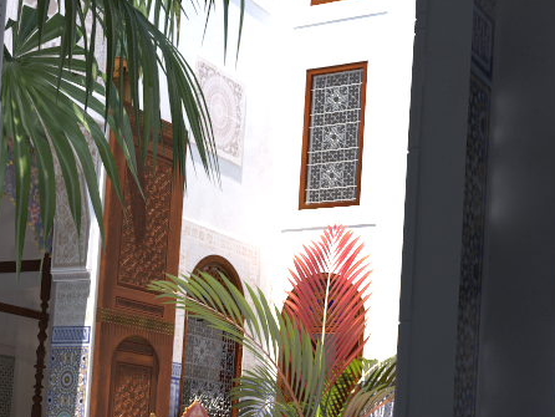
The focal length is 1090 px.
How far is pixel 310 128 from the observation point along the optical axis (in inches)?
301

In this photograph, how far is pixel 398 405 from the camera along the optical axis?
1.39 m

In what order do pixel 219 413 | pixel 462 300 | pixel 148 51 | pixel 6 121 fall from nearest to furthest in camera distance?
1. pixel 462 300
2. pixel 148 51
3. pixel 6 121
4. pixel 219 413

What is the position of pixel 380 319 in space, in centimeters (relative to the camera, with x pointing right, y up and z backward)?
(66, -70, -695)

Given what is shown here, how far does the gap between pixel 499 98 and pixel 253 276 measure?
5554mm

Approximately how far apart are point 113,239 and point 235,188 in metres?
1.36

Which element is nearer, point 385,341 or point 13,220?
point 385,341

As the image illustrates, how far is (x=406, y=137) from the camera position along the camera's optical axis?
23.6ft

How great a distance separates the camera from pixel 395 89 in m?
7.31

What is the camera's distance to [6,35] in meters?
5.60

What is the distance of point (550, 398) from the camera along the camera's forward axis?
159 cm

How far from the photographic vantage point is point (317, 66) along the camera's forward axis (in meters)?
7.67

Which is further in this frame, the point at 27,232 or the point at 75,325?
the point at 27,232

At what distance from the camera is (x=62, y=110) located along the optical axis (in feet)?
13.4

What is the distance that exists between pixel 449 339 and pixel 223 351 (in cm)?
582

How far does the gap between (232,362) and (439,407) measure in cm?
578

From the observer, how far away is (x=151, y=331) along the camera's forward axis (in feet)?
20.1

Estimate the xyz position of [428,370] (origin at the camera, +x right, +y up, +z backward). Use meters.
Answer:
(0.19, -0.21, -1.38)

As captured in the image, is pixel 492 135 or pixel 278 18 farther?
pixel 278 18

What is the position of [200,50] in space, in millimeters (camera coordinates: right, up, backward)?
(-457, 938, -6977)

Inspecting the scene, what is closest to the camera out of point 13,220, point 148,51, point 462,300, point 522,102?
point 462,300

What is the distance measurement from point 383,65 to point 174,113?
4751 millimetres

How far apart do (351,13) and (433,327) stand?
640 cm
